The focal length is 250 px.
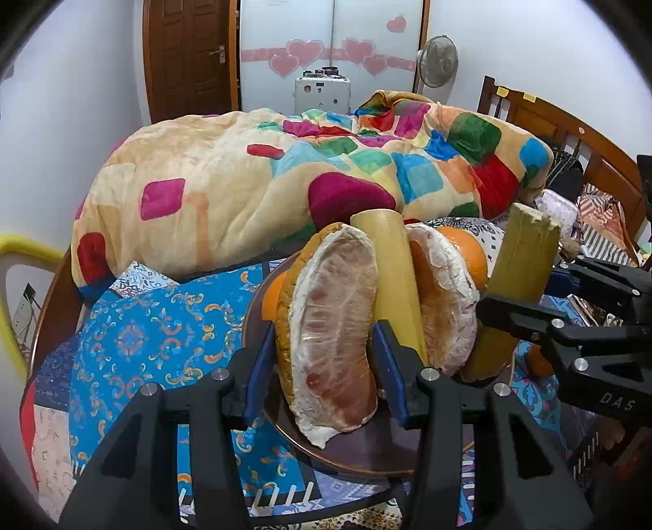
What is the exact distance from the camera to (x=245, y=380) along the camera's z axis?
75 mm

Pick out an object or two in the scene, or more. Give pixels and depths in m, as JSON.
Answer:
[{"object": "patchwork quilt", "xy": [285, 171], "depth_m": 0.382}, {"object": "dark plate", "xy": [367, 453], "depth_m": 0.104}, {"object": "paler cane stick", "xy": [391, 277], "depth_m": 0.135}, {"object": "orange", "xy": [469, 249], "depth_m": 0.158}, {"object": "pomelo wedge", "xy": [330, 330], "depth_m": 0.109}]

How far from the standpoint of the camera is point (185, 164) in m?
0.419

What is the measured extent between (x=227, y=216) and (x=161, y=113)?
2420mm

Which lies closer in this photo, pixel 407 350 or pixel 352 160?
pixel 407 350

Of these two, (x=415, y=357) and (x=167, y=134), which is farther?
(x=167, y=134)

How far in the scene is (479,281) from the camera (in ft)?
0.505

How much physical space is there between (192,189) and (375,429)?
16.73 inches

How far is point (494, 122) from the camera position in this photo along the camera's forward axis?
0.483 meters

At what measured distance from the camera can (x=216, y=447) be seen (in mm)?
46

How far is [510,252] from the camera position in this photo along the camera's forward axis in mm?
108

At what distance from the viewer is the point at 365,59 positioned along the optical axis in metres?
1.459

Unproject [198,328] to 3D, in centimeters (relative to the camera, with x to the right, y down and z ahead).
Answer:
(-10.1, 5.1, 17.4)

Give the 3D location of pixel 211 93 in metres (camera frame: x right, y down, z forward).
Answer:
(-1.084, -1.589, 1.769)

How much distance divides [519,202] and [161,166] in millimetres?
938

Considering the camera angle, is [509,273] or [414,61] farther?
[414,61]

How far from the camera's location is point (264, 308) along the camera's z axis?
146mm

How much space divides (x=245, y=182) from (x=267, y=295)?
0.315 metres
